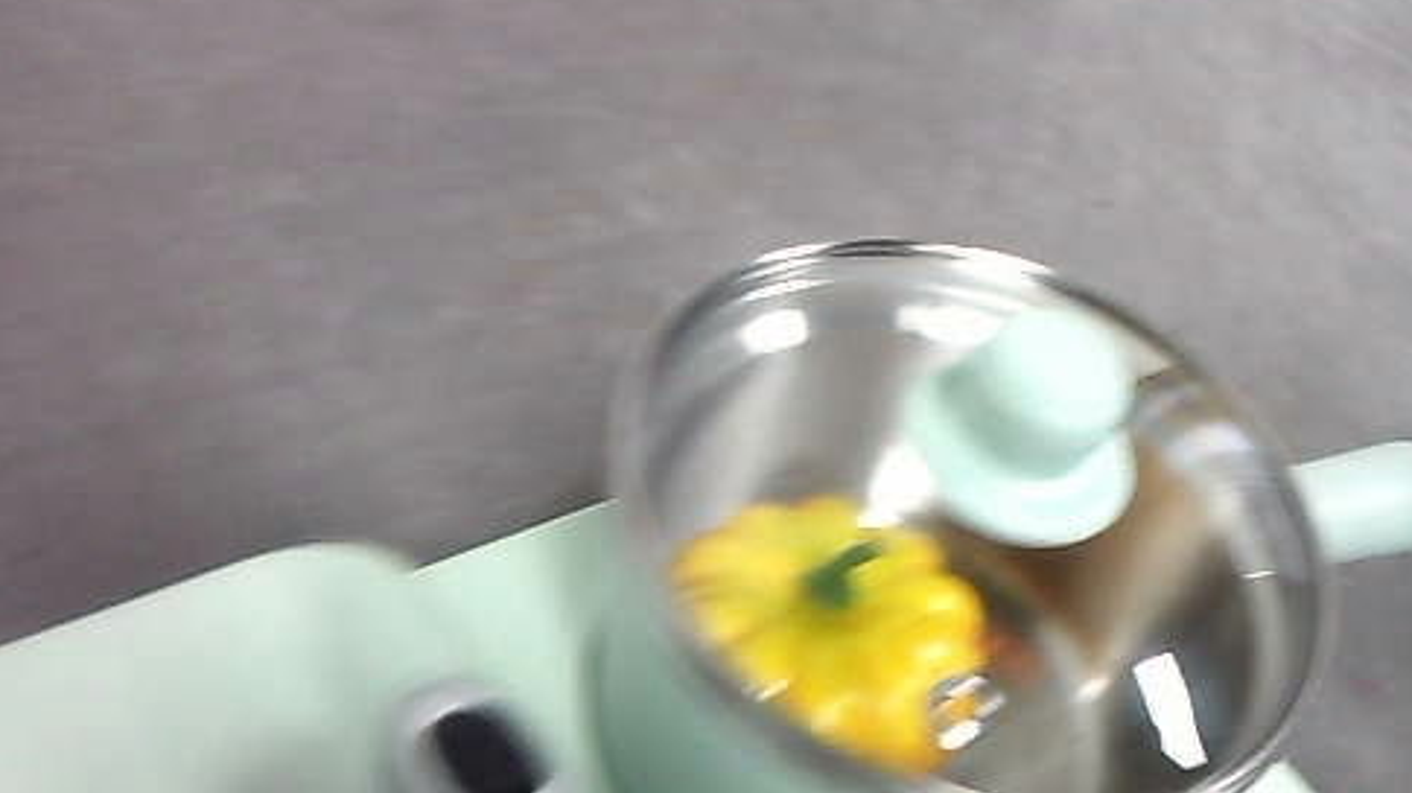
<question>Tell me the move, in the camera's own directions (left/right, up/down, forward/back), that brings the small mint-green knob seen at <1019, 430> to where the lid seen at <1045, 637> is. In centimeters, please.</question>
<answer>right by 1.8 centimetres; down by 4.6 centimetres; forward by 12.1 centimetres</answer>
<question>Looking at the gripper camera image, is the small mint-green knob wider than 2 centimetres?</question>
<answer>yes</answer>
